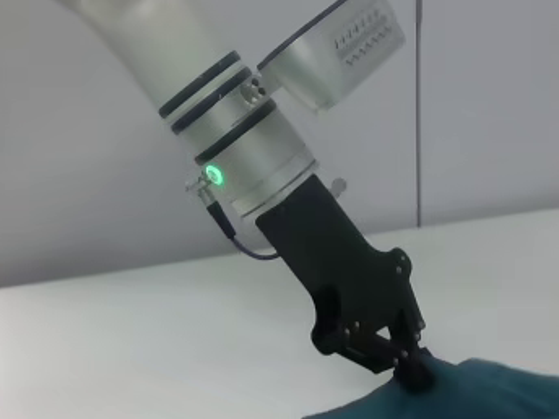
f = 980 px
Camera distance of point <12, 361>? 0.690 metres
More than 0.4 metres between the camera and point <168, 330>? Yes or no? yes
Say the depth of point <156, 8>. 0.513 metres
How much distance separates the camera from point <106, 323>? 0.730 metres
